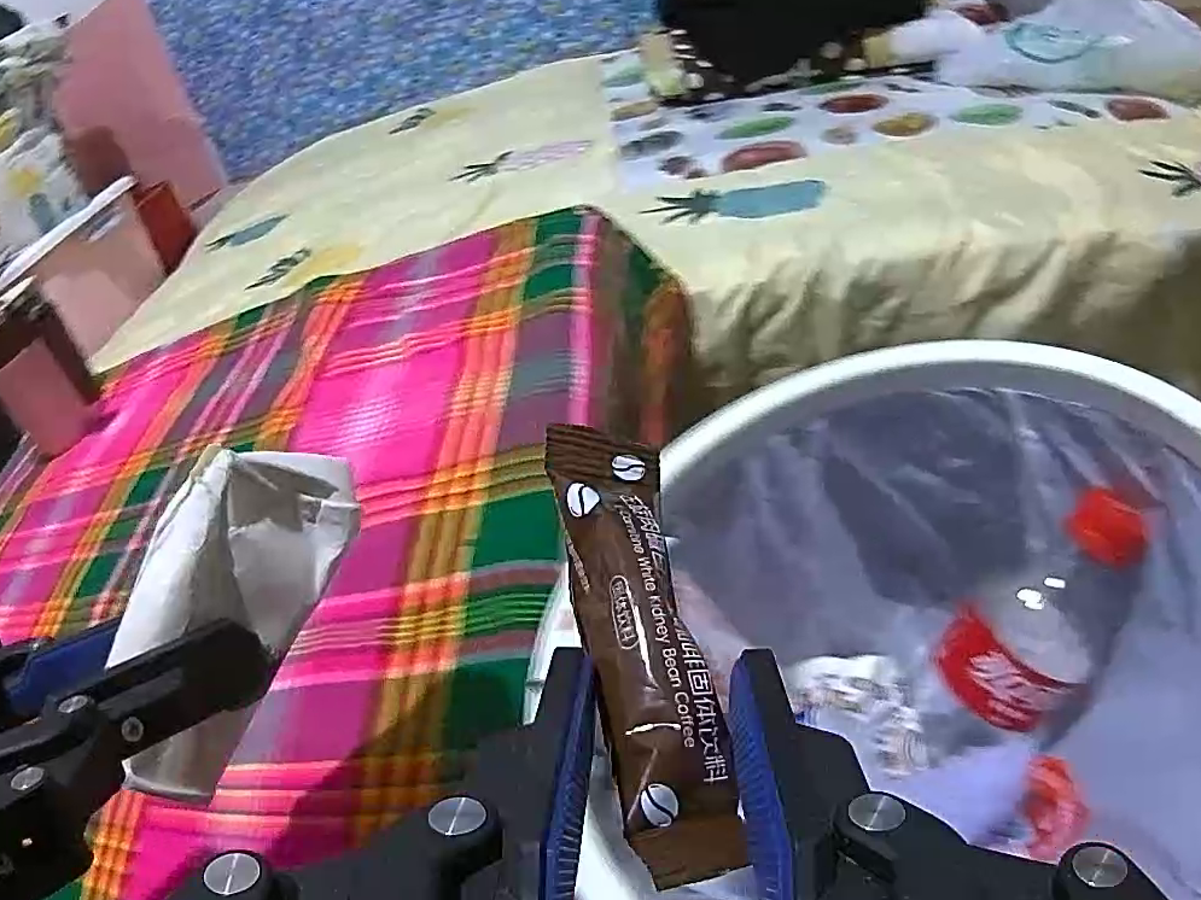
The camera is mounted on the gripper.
> Compared to the pink cup, does the plastic bottle lie to the left or the right in this wrist-camera image?
[A] right
[B] left
[A] right
> Moving the brown coffee sachet horizontally to reach the plastic bottle: right or left?
[A] right
[B] left
[A] right
> Is the width of the brown coffee sachet larger than 0.03 m?
[A] No
[B] Yes
[A] No
> If the robot picked up the brown coffee sachet and carried it over to the pink cup, would it move up or down in the image?
[A] up
[B] down
[A] up
> Measured from the camera, is the brown coffee sachet farther or closer than the pink cup?
[A] farther
[B] closer
[B] closer
> What depth direction, closer to the camera or farther from it, takes the plastic bottle to the pink cup?
[A] closer
[B] farther
[B] farther
> In image coordinates, must the plastic bottle move up or down to reach the pink cup?
[A] up
[B] down
[A] up
